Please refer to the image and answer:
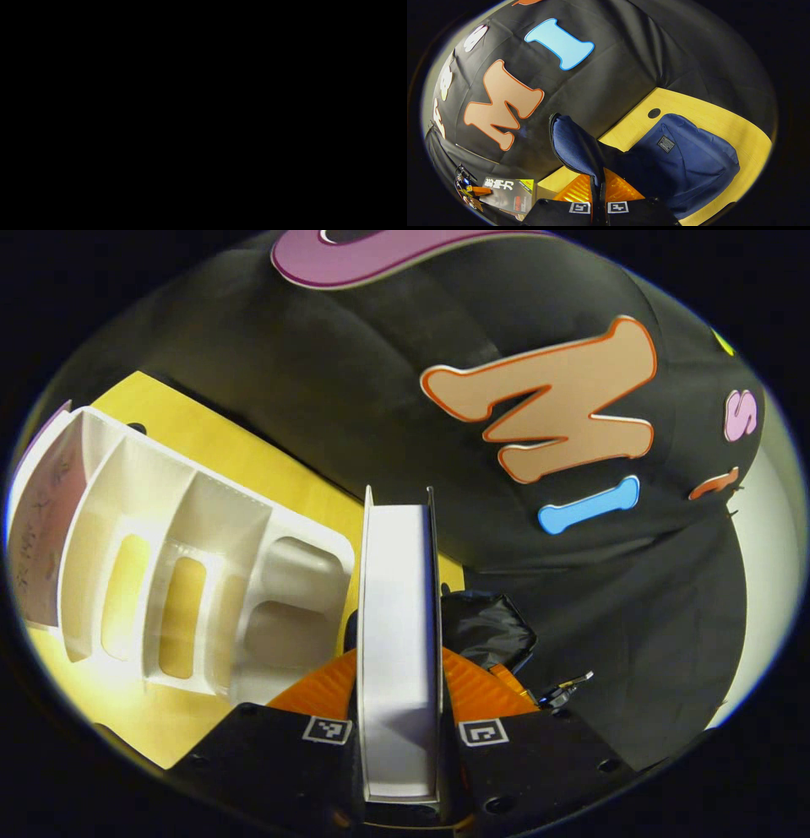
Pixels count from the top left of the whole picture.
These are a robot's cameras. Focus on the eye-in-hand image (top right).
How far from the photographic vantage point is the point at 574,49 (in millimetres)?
395

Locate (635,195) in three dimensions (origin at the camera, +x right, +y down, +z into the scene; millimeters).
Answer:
(25, 77, 75)

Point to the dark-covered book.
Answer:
[510, 195]

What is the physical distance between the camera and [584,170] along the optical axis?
0.341 ft

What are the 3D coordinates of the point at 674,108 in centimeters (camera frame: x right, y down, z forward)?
(26.1, -2.4, 41.3)

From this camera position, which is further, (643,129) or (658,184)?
(643,129)

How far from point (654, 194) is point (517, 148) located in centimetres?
59.4

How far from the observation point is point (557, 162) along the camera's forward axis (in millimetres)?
571

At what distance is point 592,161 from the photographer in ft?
0.38

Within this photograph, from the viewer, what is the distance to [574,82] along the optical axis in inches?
17.40

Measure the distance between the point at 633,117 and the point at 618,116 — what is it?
77mm

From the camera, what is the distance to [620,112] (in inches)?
22.72

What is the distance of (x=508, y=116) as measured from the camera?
0.36 m

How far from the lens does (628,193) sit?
78 millimetres

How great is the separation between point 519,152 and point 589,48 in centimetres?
64.0

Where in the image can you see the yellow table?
(732, 124)

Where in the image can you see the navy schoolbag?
[687, 160]

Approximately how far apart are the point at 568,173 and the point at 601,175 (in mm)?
564

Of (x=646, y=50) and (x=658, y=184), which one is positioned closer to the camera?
(x=658, y=184)

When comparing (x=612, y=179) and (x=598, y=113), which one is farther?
(x=598, y=113)
